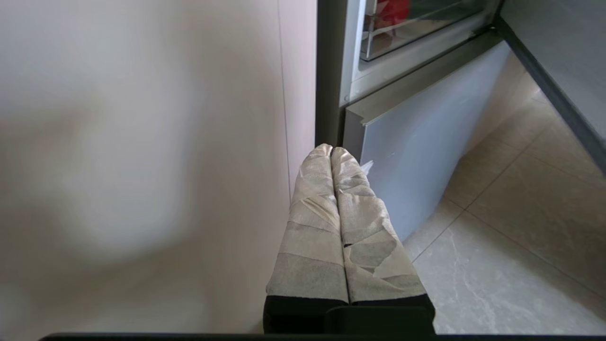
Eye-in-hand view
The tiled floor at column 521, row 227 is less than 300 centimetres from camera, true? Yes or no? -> Yes
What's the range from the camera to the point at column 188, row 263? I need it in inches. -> Approx. 21.3 inches
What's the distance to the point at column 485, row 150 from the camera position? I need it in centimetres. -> Approx. 168.3 centimetres
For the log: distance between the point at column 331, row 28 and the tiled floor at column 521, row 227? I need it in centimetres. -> Approx. 133.4 centimetres
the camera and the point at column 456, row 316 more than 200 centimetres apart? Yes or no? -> No
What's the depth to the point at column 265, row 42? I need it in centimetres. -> Approx. 39.5 centimetres
